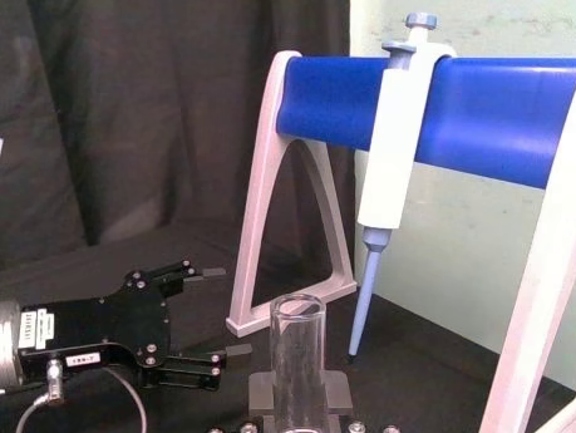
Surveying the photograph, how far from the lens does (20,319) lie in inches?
12.40

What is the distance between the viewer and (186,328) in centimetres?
53.2

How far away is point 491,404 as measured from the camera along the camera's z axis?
29.4 cm

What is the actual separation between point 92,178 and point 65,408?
38.9cm

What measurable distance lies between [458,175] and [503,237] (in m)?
0.118

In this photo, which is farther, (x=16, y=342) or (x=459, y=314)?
(x=459, y=314)

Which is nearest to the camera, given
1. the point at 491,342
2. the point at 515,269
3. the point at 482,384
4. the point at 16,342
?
the point at 16,342

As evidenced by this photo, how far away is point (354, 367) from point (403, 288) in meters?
0.513

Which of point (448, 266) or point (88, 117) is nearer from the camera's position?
point (88, 117)

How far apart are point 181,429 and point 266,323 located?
163 millimetres

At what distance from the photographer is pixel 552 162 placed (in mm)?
273

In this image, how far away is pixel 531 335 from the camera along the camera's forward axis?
27.2cm

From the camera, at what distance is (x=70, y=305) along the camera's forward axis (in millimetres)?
334

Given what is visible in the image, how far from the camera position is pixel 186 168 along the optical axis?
2.629ft

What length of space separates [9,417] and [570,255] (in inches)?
17.30

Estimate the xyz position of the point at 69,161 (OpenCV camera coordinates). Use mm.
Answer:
(-312, -79, 692)

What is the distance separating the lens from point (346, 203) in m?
0.940

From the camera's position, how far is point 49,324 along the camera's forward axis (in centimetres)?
31.8

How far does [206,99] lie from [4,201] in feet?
1.084

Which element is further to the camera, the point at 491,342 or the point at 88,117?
the point at 491,342

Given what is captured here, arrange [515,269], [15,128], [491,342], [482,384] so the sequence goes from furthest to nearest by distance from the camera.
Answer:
[491,342] > [515,269] > [15,128] > [482,384]

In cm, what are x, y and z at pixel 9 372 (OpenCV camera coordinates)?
(-17.4, 9.7, 29.4)

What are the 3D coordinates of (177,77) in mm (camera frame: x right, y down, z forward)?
(-168, -210, 746)
